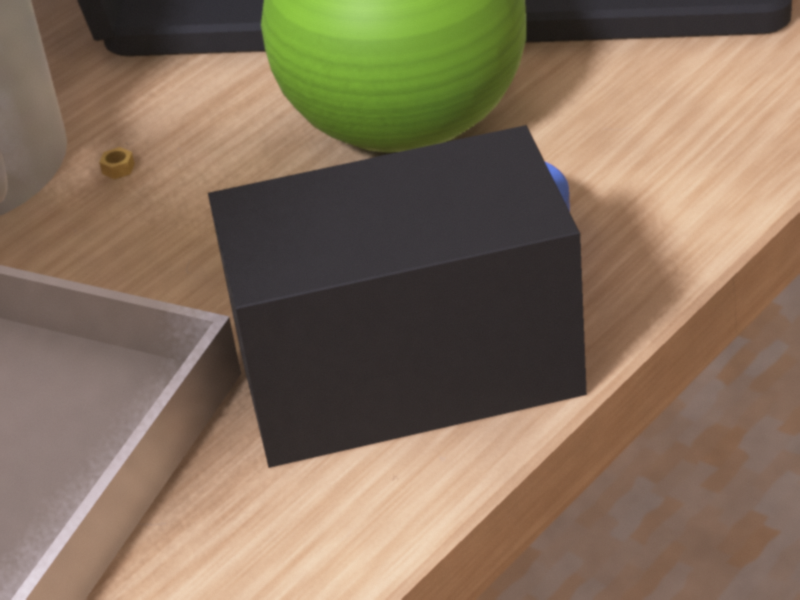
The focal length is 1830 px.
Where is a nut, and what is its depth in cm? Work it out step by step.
Pixel: (117, 163)
Endpoints: (101, 167), (133, 158)
Size in pixels = √((133 − 101)² + (167 − 158)²) = 33 px
Actual size ≈ 1.1 cm
Distance from the camera = focal length × actual size ÷ size in pixels = 1830 × 1.1 ÷ 33 = 61.0 cm
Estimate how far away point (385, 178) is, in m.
0.48
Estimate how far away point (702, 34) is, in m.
0.62
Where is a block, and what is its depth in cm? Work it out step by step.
Pixel: (403, 293)
Endpoints: (236, 330), (580, 257)
Size in pixels = √((580 − 236)² + (330 − 257)²) = 352 px
Actual size ≈ 8.8 cm
Distance from the camera = focal length × actual size ÷ size in pixels = 1830 × 8.8 ÷ 352 = 45.8 cm
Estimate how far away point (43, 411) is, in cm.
50.7
